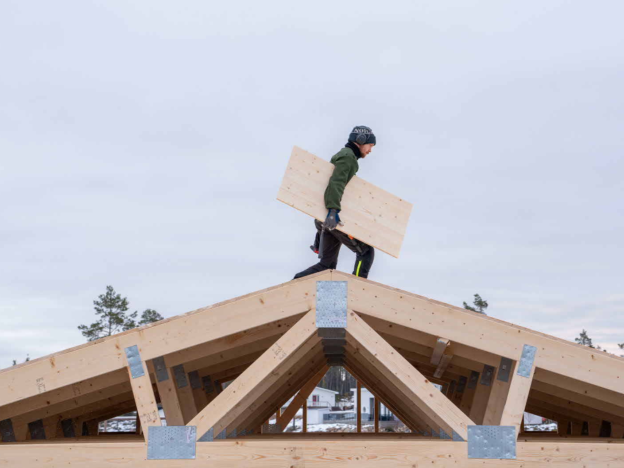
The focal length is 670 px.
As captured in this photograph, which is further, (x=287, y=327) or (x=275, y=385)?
(x=275, y=385)

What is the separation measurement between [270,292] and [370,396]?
53.8 m

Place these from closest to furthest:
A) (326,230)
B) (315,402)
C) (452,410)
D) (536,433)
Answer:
(452,410), (326,230), (536,433), (315,402)

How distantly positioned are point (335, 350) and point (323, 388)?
64.4 metres

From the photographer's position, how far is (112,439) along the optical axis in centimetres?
831

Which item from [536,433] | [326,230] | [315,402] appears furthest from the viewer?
[315,402]

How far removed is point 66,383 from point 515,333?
380cm

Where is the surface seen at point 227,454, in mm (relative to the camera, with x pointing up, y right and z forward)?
(-1814, -690, 5556)

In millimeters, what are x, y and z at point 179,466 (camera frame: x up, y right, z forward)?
(-1912, -1084, 5557)

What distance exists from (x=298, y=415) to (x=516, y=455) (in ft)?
177

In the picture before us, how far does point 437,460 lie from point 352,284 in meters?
1.60

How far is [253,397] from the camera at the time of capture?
604 cm

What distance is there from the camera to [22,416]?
23.5 feet

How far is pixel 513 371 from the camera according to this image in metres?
5.57

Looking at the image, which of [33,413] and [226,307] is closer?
[226,307]

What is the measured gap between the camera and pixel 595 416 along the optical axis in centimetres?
833

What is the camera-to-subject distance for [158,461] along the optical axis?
219 inches

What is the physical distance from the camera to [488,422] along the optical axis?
608 centimetres

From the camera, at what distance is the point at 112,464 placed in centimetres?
565

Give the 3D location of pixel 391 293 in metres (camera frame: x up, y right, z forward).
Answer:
(-0.51, 0.67, 5.68)

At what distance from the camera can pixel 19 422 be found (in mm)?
7259

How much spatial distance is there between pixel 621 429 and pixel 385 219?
4428mm

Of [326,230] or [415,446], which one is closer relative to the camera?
[415,446]
